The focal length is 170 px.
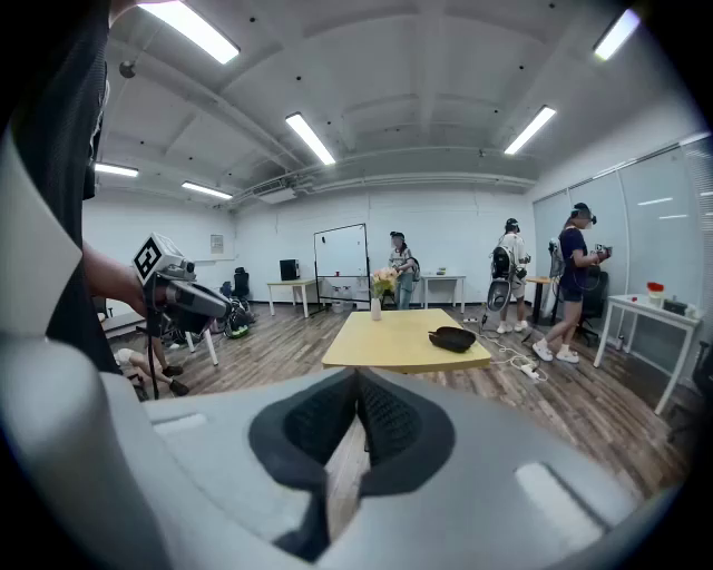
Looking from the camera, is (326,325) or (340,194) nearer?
(326,325)

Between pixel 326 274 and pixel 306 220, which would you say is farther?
pixel 306 220

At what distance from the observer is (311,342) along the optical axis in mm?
2406

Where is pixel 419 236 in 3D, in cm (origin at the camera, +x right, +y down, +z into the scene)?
(143.8, -114.5, 370.6)

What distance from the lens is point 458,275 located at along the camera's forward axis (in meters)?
3.23

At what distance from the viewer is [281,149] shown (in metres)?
2.73

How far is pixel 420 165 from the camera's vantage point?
3.16m

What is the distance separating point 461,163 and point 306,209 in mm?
4030

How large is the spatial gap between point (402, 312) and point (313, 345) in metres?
1.68

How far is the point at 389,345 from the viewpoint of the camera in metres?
0.67

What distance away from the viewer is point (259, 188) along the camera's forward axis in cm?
361.8

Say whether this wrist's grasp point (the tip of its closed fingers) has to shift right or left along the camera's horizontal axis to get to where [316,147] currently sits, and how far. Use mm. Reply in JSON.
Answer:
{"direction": "left", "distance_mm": 632}

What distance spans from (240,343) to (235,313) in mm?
562

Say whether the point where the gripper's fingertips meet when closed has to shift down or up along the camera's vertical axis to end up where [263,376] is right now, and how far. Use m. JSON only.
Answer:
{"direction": "down", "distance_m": 0.939}

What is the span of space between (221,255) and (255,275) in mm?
1384

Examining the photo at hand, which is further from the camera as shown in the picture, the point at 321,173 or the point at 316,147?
the point at 321,173

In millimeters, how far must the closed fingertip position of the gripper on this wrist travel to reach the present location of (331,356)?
548

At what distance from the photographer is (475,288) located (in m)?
3.50

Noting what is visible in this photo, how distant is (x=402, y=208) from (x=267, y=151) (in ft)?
10.59

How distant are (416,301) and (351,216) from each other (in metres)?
2.60

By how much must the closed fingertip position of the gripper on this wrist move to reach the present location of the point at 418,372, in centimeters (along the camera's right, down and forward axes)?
(21.6, 24.7, 41.7)

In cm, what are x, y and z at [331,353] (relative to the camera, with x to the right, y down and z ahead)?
(-10.3, 26.7, 63.0)

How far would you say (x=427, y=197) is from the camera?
3.58m

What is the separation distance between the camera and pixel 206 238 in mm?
3970

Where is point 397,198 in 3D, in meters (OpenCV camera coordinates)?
(0.952, -2.102, 3.741)

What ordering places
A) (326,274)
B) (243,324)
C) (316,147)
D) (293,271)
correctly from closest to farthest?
(316,147)
(243,324)
(326,274)
(293,271)

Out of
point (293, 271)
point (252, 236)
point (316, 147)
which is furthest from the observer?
point (252, 236)
